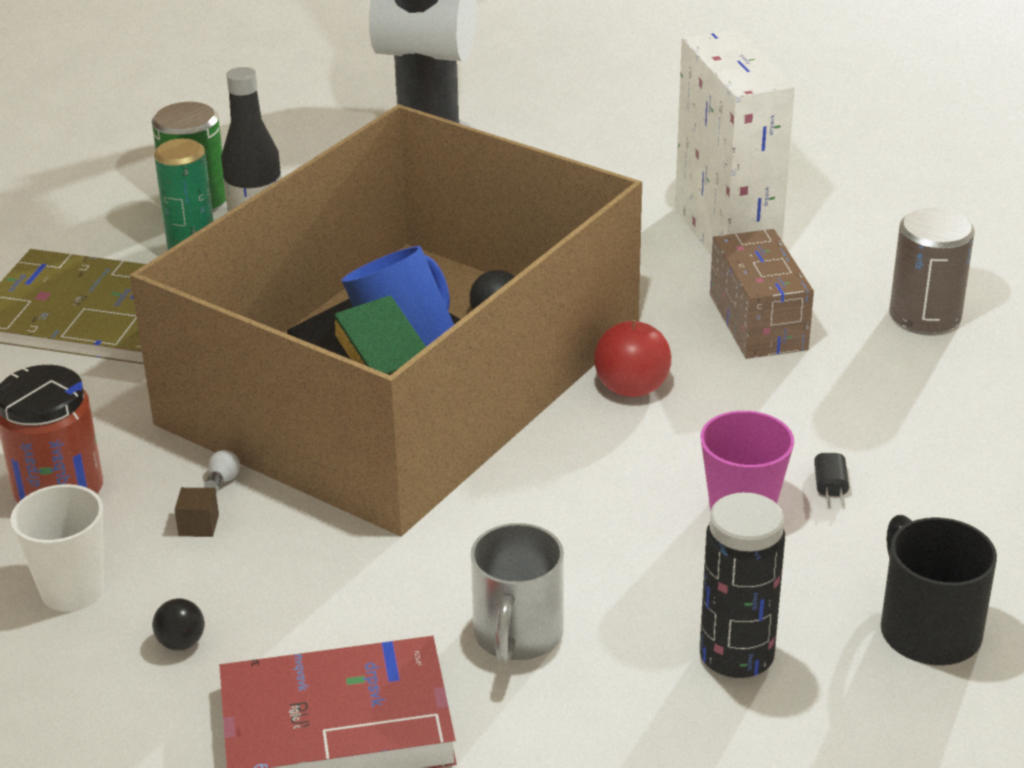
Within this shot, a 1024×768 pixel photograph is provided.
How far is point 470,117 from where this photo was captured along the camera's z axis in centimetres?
229.8

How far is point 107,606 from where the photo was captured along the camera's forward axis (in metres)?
1.586

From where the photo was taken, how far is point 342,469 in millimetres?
1655

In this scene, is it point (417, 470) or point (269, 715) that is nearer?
point (269, 715)

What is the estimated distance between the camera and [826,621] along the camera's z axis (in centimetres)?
155.7

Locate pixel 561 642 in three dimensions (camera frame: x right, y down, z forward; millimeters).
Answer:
(41, 213, 1541)

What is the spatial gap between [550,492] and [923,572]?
0.344 meters

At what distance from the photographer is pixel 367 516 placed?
1.668 m

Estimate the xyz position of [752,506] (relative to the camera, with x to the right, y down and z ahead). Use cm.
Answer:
(18.6, 9.5, 144.4)

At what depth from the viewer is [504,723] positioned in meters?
1.468

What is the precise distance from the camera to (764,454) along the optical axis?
1672mm

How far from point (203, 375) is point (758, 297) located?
542 millimetres

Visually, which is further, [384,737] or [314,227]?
[314,227]

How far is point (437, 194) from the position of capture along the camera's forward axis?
6.515 ft

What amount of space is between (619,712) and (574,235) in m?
0.478

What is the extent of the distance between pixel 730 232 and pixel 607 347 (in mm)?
261

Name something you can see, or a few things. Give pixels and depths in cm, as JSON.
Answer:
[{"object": "cube", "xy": [196, 512], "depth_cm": 164.2}, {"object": "can", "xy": [183, 189], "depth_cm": 196.2}]

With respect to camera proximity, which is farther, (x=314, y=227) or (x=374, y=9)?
(x=374, y=9)
